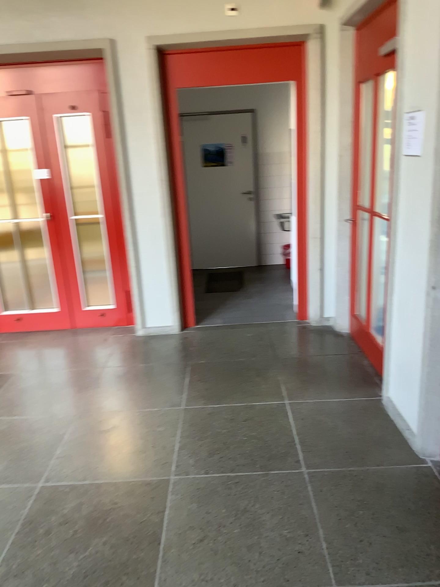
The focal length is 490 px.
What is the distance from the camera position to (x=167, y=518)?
220 centimetres

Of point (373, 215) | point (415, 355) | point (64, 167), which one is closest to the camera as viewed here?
point (415, 355)

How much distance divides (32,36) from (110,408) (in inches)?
114

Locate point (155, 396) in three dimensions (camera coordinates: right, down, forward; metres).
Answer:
(-0.43, 0.74, 3.31)

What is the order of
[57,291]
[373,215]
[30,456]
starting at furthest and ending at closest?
[57,291]
[373,215]
[30,456]

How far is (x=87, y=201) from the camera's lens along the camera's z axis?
440 centimetres

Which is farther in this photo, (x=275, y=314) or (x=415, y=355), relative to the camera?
(x=275, y=314)

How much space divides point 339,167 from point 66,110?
2.33 m

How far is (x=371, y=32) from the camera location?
9.84 feet

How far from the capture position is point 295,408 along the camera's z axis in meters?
3.06

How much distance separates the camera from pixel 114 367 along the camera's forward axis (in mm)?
3820

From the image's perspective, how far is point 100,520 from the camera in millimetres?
2215

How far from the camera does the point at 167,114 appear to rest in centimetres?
411

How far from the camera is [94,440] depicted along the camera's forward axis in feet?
9.32

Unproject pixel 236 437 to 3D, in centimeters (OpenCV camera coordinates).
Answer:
(10, 86, 278)

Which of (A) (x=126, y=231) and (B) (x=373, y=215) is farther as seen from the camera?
(A) (x=126, y=231)

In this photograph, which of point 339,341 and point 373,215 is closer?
point 373,215

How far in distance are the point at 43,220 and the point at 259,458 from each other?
9.73 feet

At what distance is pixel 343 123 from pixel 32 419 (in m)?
2.96

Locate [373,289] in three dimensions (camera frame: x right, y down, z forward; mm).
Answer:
(1044, 13, 3297)

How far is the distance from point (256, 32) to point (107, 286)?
2.53 m

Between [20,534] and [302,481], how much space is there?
1313mm

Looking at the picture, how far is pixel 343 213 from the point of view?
3.78 m
